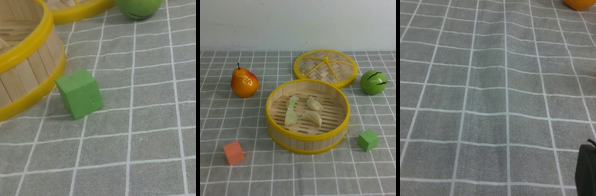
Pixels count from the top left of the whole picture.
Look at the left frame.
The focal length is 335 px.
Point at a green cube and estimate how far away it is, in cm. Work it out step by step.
Location: (80, 93)
Opposite edges: (72, 73), (89, 113)
Apparent span = √((89 − 72)² + (113 − 73)²) = 43 px
Actual span ≈ 4.6 cm
Depth = focal length × actual span / apparent span = 335 × 4.6 / 43 = 35.8 cm
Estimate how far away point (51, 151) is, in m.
0.329
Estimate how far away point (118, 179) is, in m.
0.289
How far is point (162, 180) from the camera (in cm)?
28.1
